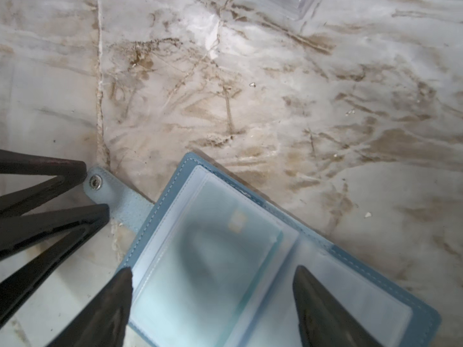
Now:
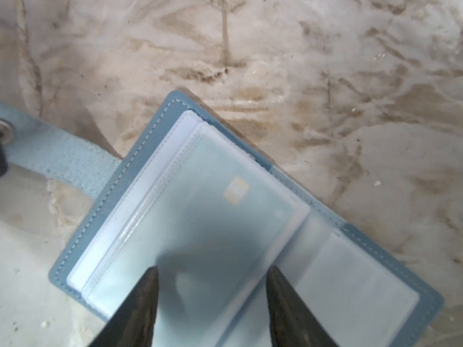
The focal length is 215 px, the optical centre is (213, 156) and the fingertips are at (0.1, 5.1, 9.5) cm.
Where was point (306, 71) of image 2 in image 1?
[291, 131]
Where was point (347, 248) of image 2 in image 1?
[333, 265]
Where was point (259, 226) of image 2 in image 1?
[258, 249]
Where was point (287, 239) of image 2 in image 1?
[283, 259]
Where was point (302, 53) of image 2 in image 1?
[287, 118]
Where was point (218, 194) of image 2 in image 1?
[224, 225]
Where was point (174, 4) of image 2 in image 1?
[193, 98]
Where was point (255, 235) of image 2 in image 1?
[255, 257]
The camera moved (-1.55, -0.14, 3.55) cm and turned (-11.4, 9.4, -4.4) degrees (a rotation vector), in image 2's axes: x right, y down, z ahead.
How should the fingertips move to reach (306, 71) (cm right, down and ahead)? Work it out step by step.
Same point in image 1: (291, 131)
Lens distortion: small
Without the rotation = (291, 131) rotated by (11.4, -9.4, 4.4) degrees = (259, 93)
Disparity in x = 259 − 306 = -47 px
Pixels from centre = 259 − 213 = 46 px
Depth = (focal length × move right − pixels from centre × move ahead) / disparity = (215 × (-1.55) − 46 × 3.55) / (-47) = (-333.25 − 163.3) / (-47) = -496.55 / (-47) = 10.6 cm
Right of the camera ≈ 4.6 cm
Down from the camera ≈ -3.9 cm
From the fingertips = (right, down, depth) − fingertips = (4.6, -3.9, 10.6) − (0.1, 5.1, 9.5) = (4.5, -9.0, 1.1) cm
Between the fingers? no
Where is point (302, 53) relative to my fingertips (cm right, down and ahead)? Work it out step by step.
Same point in image 1: (287, 118)
Lens distortion: small
Without the rotation = (287, 118) rotated by (11.4, -9.4, 4.4) degrees = (256, 79)
Disparity in x = 256 − 302 = -46 px
Pixels from centre = 256 − 213 = 43 px
Depth = (focal length × move right − pixels from centre × move ahead) / disparity = (215 × (-1.55) − 43 × 3.55) / (-46) = (-333.25 − 152.65) / (-46) = -485.9 / (-46) = 10.6 cm
Right of the camera ≈ 4.4 cm
Down from the camera ≈ -4.7 cm
From the fingertips = (right, down, depth) − fingertips = (4.4, -4.7, 10.6) − (0.1, 5.1, 9.5) = (4.3, -9.8, 1.1) cm
Between the fingers? no
